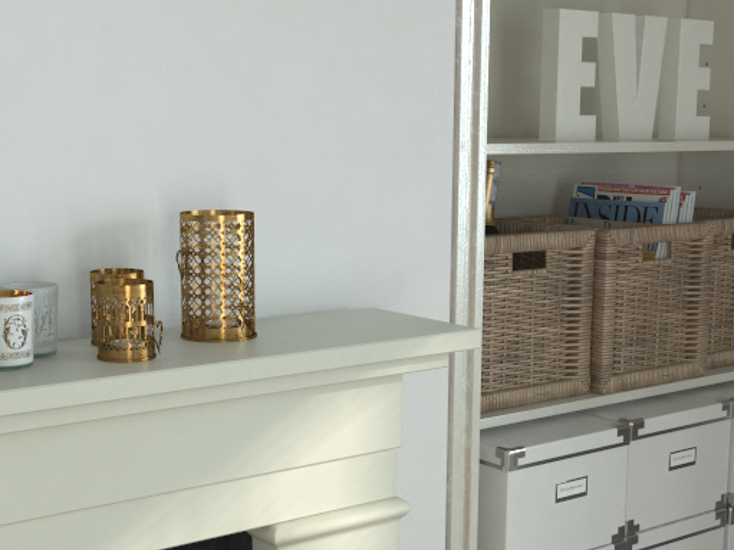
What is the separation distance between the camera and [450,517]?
1.81 metres

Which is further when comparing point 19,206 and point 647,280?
point 647,280

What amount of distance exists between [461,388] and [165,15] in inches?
26.5

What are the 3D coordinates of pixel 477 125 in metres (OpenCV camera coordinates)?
(0.15, -0.20, 1.77)

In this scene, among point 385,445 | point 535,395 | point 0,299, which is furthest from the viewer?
point 535,395

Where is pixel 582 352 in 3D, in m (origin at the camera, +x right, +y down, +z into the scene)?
(0.35, 0.13, 2.06)

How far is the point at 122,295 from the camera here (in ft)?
4.15

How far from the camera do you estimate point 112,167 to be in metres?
1.44

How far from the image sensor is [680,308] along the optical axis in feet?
7.19

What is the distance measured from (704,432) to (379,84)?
0.89 metres

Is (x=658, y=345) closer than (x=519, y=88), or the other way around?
(x=658, y=345)

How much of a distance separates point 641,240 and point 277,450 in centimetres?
91

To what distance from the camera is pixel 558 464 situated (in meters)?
1.90

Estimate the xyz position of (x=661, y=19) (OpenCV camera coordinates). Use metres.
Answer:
(0.50, -0.43, 2.19)

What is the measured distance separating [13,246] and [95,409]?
25 centimetres

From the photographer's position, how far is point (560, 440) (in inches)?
74.7

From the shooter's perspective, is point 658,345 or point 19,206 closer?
point 19,206

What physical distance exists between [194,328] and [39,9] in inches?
14.8

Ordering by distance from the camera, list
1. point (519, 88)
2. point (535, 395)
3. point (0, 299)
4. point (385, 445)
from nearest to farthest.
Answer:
point (0, 299) < point (385, 445) < point (535, 395) < point (519, 88)

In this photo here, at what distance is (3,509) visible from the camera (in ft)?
3.97

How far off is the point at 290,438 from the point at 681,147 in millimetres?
1006

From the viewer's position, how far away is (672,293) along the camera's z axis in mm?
2197

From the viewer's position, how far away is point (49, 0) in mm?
1373
